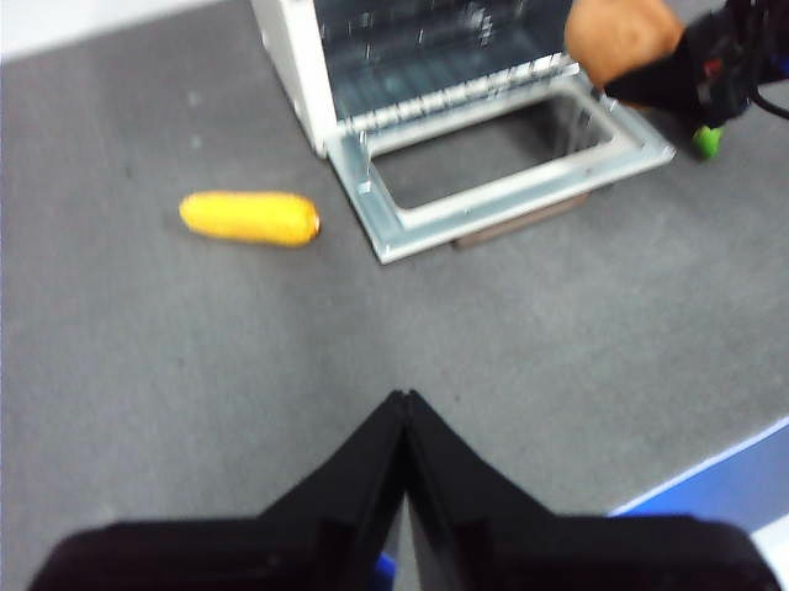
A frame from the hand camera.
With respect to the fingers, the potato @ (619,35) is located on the right.
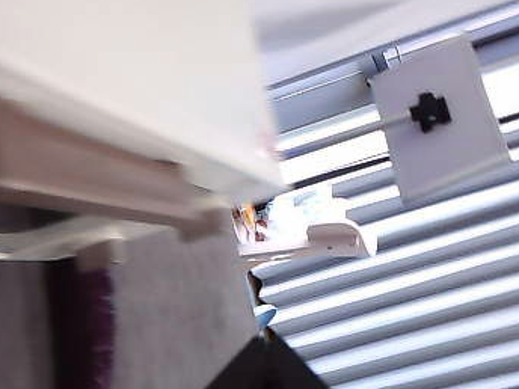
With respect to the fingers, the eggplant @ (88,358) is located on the left.
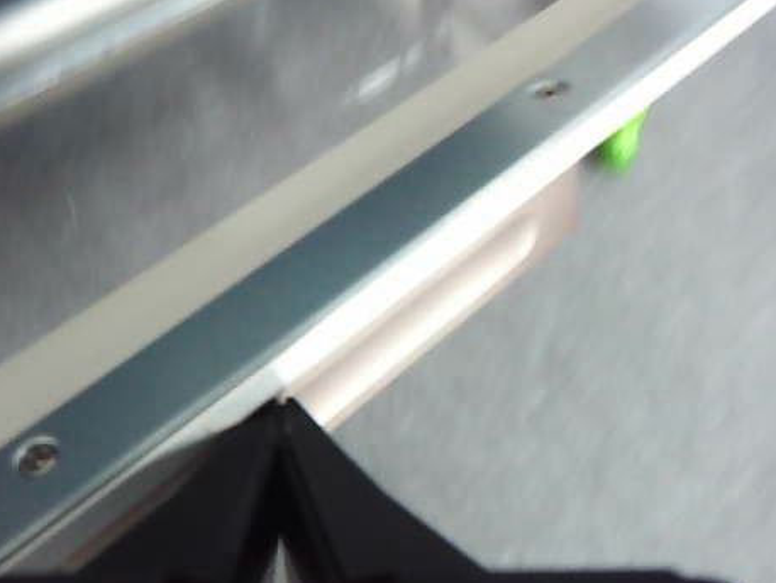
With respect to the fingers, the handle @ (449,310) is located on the right.
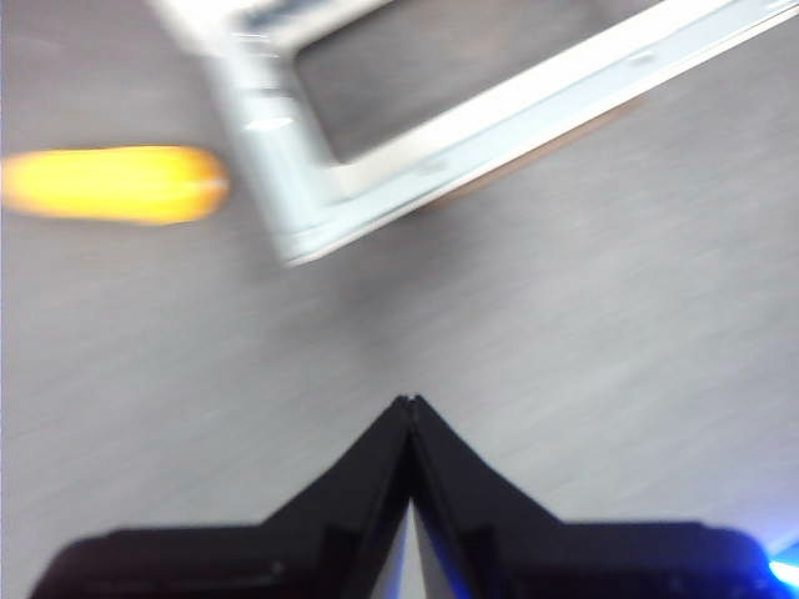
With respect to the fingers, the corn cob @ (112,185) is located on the left.
